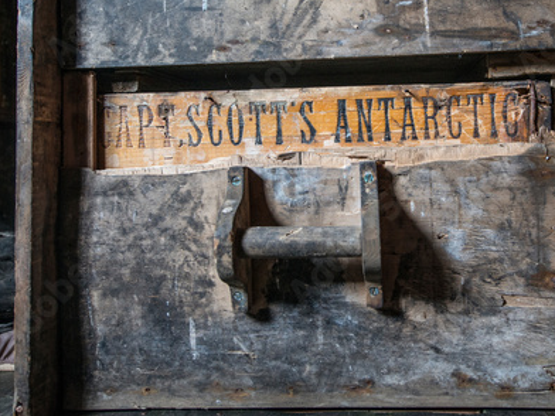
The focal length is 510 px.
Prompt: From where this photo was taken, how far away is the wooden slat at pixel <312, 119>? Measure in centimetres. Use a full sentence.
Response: Seen from the camera, the wooden slat at pixel <312, 119> lies at a depth of 42.6 cm.

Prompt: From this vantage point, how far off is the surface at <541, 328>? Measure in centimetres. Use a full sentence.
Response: As far as I can tell, the surface at <541, 328> is 39.8 cm from the camera.

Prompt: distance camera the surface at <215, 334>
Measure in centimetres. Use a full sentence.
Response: The camera sees the surface at <215, 334> at a depth of 41.2 cm.

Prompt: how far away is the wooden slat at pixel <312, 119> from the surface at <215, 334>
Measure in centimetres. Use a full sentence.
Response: As the crow flies, the surface at <215, 334> to the wooden slat at pixel <312, 119> is 19.2 cm.

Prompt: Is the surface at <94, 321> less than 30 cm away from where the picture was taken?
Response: no

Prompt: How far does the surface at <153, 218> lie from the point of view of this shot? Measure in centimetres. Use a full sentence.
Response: The surface at <153, 218> sits 41.9 cm from the camera.

